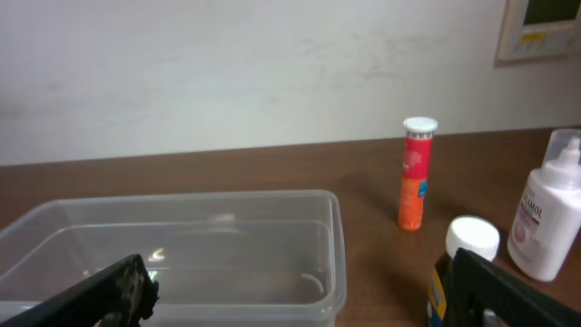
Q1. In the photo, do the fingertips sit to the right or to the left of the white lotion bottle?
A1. left

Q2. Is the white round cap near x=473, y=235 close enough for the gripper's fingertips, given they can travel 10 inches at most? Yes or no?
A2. yes

